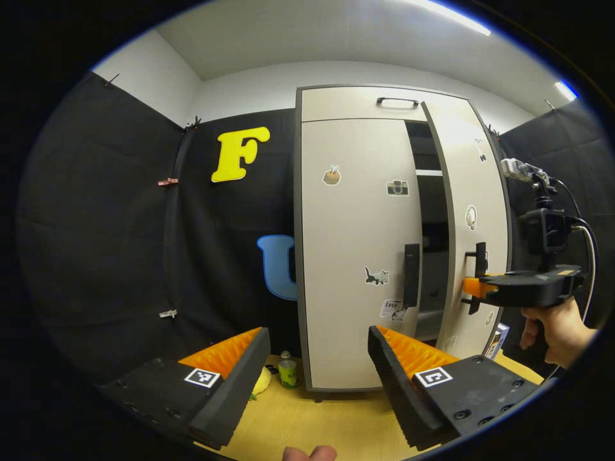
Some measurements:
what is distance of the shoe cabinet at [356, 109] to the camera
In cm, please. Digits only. 42.3
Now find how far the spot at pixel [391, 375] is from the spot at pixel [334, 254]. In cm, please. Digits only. 34.1
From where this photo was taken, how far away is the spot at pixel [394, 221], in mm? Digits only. 396
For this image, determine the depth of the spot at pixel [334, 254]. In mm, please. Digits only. 412
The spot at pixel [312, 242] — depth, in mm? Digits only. 419
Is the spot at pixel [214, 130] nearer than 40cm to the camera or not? No.
